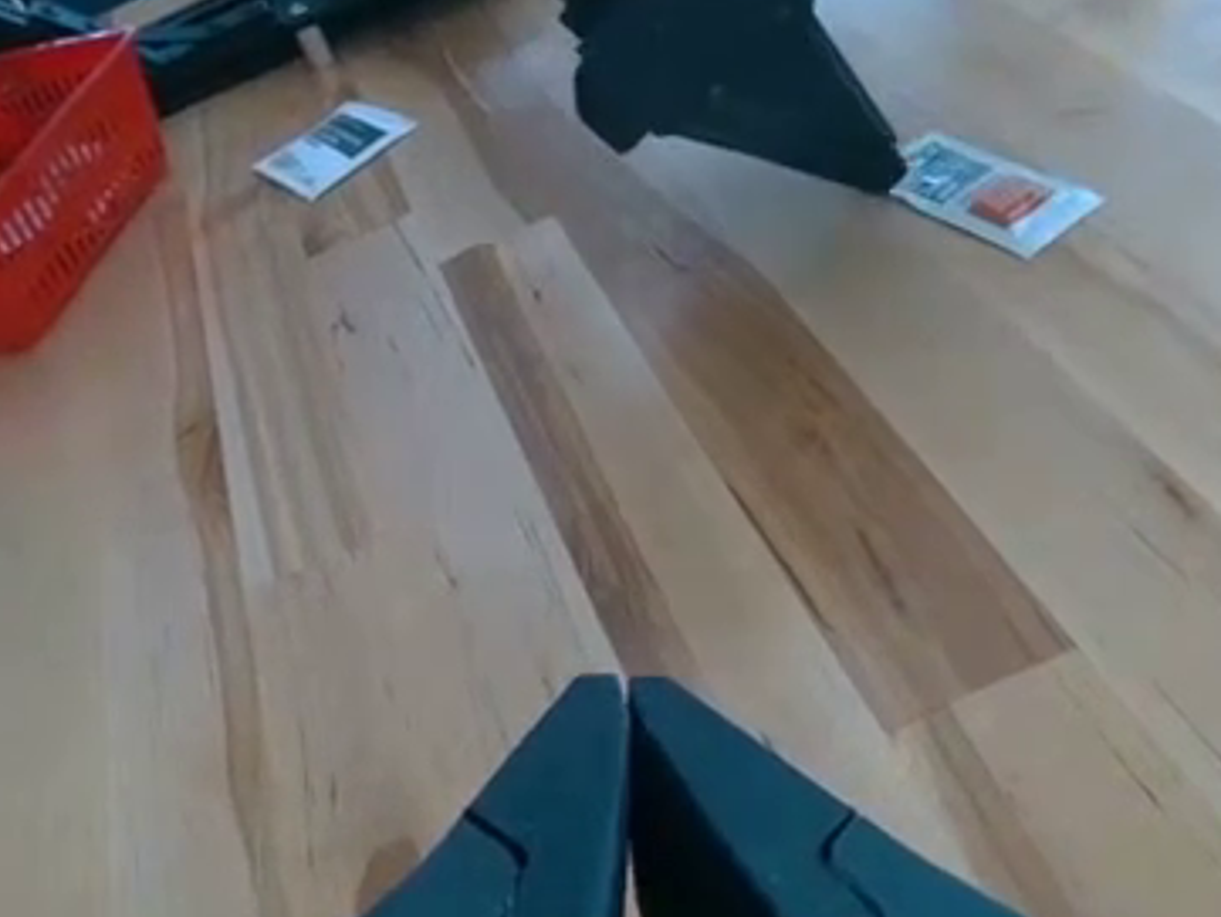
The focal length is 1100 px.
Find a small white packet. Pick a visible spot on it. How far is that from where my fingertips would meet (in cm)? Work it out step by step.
Where the fingertips would meet: at (639, 719), depth ≈ 10.9 cm
Small white packet: at (363, 126), depth ≈ 46.8 cm
Forward = object depth - fingertip depth = 46.8 - 10.9 = 35.9 cm
Right of the fingertips ≈ -8.3 cm
Down from the fingertips ≈ -19.2 cm
Distance = √(forward² + right² + down²) = √(35.9² + (-8.3)² + (-19.2)²) = 41.5 cm
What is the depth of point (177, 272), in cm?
43.8
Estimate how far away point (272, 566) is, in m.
0.31
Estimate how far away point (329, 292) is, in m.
0.40
